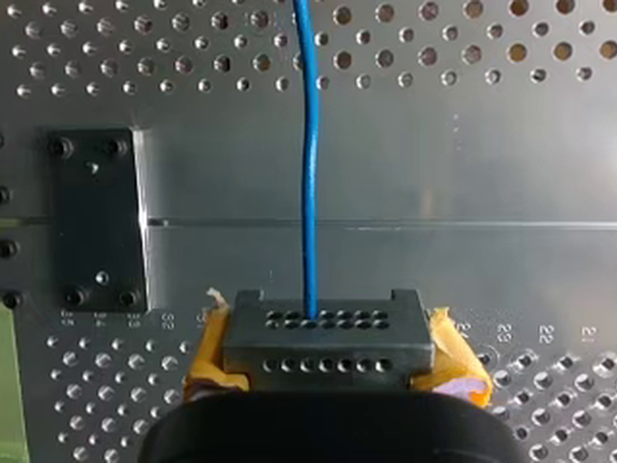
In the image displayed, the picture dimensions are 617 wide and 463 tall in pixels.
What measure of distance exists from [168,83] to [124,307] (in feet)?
0.400

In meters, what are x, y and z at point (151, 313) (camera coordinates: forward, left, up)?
(0.323, 0.087, -0.046)

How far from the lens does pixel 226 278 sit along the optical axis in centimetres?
31.2

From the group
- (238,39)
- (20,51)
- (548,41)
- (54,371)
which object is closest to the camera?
(548,41)

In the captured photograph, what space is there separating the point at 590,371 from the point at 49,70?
31.7 centimetres

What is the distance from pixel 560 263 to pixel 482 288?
38 mm

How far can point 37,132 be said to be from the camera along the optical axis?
315 mm

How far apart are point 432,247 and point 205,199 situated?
0.395 feet

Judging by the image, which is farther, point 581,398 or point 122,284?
point 122,284

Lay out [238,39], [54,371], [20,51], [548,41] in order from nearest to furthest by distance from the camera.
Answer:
[548,41], [238,39], [20,51], [54,371]

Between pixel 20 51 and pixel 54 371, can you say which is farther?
pixel 54 371

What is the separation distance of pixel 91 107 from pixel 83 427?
185mm

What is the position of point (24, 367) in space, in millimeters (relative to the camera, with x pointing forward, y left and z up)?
(342, 167, -80)

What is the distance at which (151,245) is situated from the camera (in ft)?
1.036

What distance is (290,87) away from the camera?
0.947ft

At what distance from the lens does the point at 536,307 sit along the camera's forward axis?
28.8cm

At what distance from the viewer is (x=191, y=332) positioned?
1.053ft

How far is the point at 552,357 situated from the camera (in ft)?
0.954

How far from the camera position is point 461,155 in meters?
0.281

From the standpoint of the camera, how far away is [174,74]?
29.7 centimetres

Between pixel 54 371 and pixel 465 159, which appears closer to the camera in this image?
pixel 465 159

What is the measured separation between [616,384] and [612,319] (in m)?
0.035

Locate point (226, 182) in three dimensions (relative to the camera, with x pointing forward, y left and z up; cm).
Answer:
(30.3, 4.3, 2.6)
